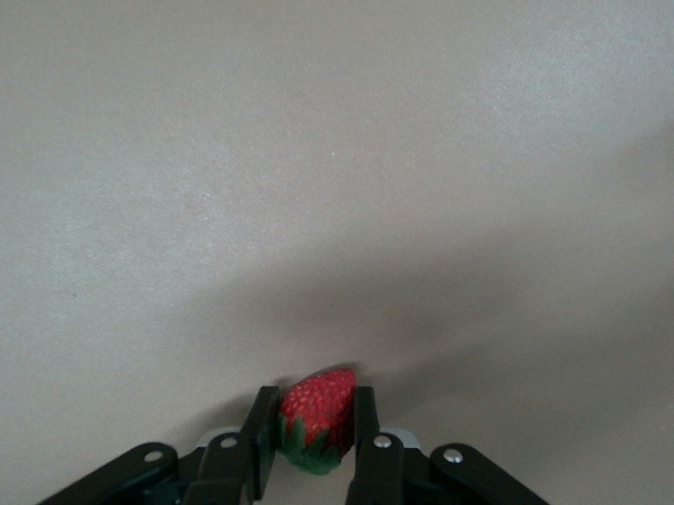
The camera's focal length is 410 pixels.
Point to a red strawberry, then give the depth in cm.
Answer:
column 317, row 408, 14.3 cm
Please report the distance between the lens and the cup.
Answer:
I don't see any cup in this image.
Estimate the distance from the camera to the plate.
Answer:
This photo doesn't show any plate.
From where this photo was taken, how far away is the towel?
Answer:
No towel in view, so I can't say.
